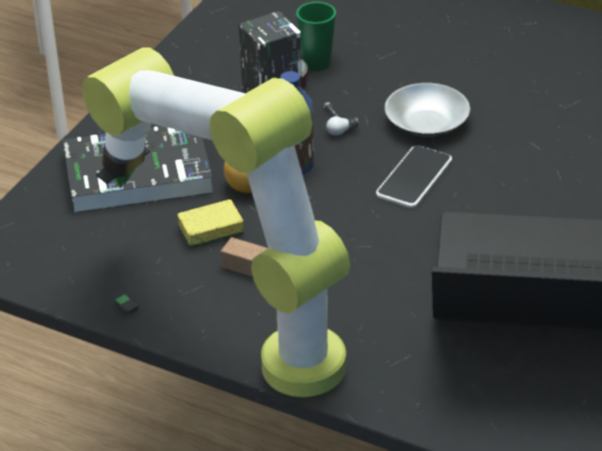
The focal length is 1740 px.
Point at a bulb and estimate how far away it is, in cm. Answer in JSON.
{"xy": [340, 125], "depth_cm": 287.5}
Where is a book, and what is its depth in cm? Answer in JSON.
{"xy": [150, 182], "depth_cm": 275.8}
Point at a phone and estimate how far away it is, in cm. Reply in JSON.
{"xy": [414, 177], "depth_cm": 279.2}
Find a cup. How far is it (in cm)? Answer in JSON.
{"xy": [316, 34], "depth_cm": 298.1}
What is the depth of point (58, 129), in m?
4.26
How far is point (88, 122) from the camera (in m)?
2.94
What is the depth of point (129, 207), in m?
2.76
